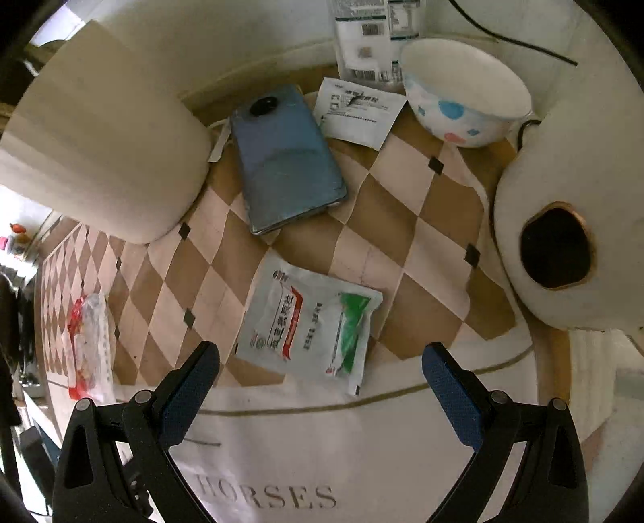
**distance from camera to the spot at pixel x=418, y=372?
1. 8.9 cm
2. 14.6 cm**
2.

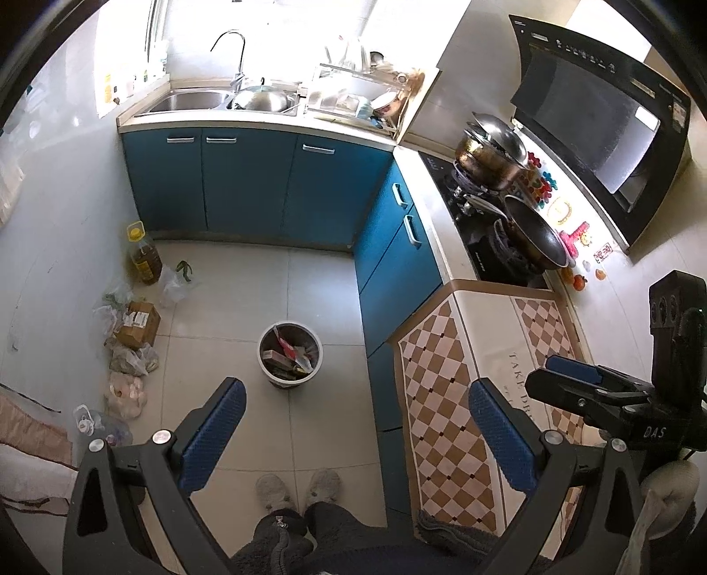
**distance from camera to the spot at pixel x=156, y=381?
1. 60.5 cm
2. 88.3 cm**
2.

